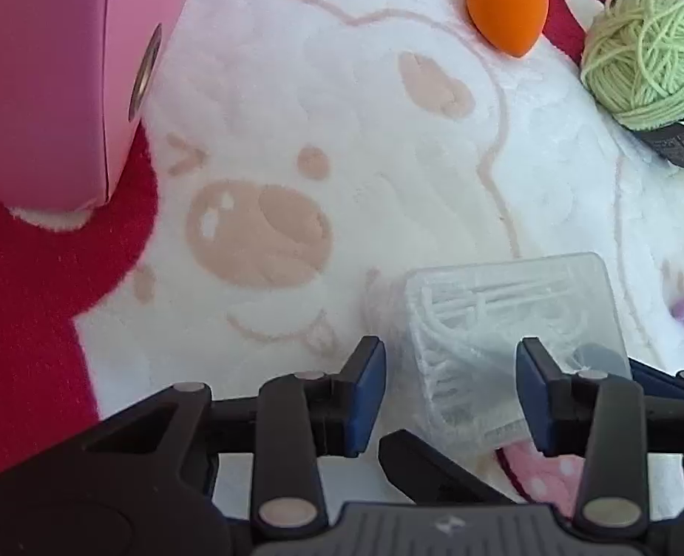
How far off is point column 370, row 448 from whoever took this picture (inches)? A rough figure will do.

~7 inches

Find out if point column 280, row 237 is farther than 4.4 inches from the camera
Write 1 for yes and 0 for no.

1

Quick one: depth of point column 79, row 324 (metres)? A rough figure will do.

~0.14 metres

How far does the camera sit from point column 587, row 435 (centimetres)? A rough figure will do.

~10 centimetres

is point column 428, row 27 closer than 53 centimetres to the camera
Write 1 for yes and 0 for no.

1

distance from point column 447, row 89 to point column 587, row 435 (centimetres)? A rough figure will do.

~16 centimetres

